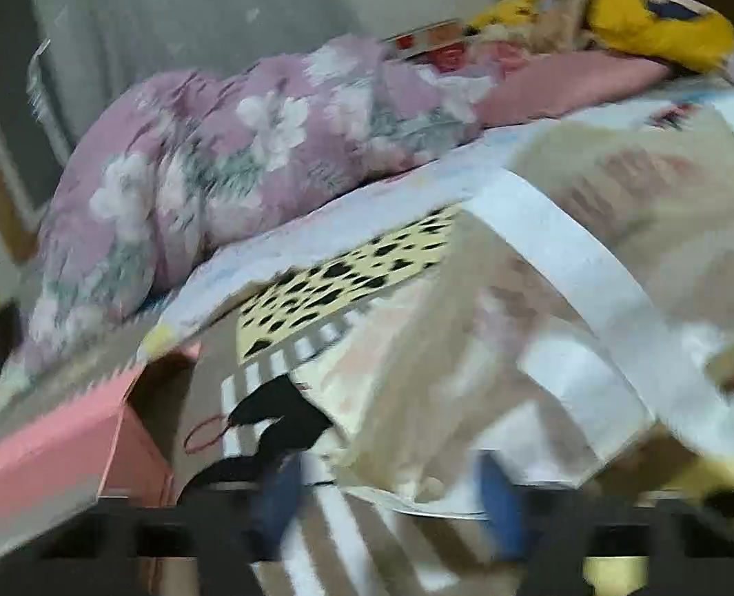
Depth of the yellow pillow at pixel <657, 27> from the viewer? Roughly is fine.
=> Its depth is about 88 cm.
What's the depth to the pink box at pixel <16, 478>? Roughly is fine.
=> Around 31 cm.
Give the depth of the purple floral quilt at pixel <230, 154> relative to the camera. Roughly is fine.
=> Its depth is about 106 cm.
